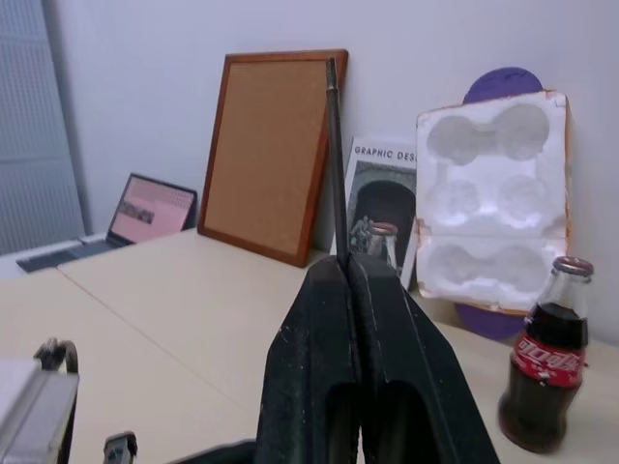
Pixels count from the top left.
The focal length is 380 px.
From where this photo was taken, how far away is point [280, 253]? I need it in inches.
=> 28 in
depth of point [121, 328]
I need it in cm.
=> 48 cm
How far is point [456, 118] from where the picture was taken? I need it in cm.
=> 49 cm
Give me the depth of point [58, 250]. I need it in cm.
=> 104 cm
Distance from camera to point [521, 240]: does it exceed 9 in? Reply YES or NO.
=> YES
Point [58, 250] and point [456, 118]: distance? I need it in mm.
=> 1051 mm
